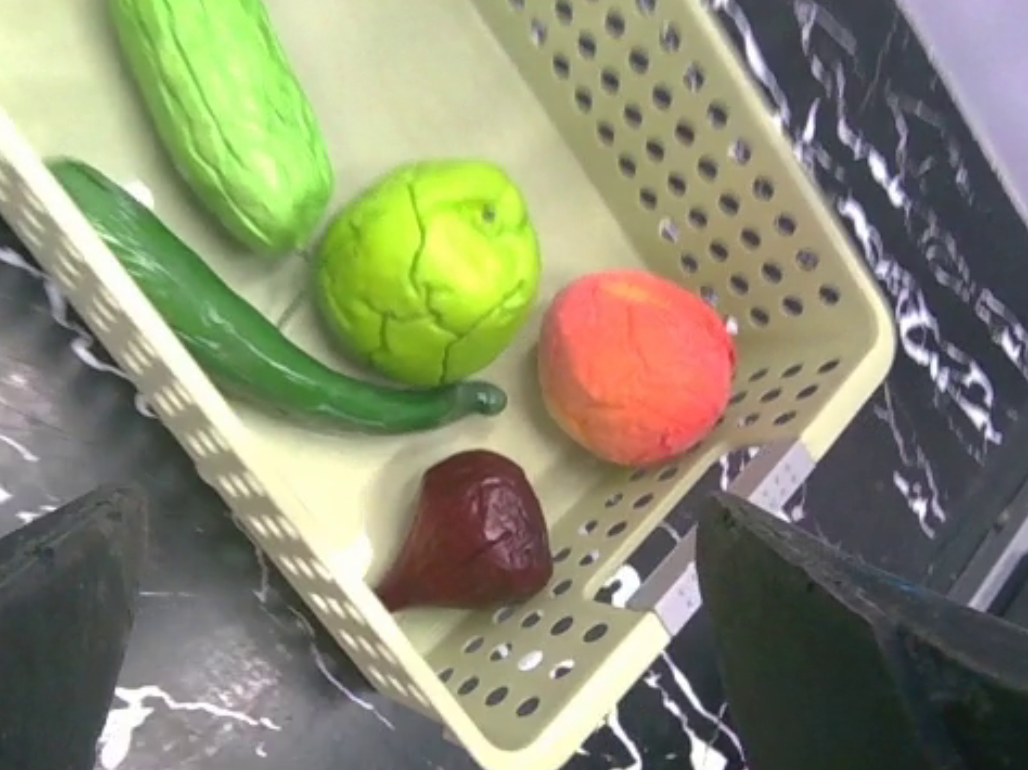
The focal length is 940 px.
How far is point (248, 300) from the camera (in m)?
0.280
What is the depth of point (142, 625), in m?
0.278
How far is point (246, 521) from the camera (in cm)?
28.3
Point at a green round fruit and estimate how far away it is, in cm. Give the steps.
Position in the image: (426, 263)
Edges: (428, 161), (428, 385)
Apparent size = 385 - 161 = 224 px
Actual size ≈ 6.7 cm
Distance from the camera = focal length * actual size / apparent size = 940 * 6.7 / 224 = 28.1 cm
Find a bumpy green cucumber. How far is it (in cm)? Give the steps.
Position in the image: (202, 50)
Edges: (141, 92), (271, 32)
Apparent size = sqrt((271 - 141)^2 + (92 - 32)^2) = 143 px
Actual size ≈ 4.2 cm
Distance from the camera = focal length * actual size / apparent size = 940 * 4.2 / 143 = 27.6 cm
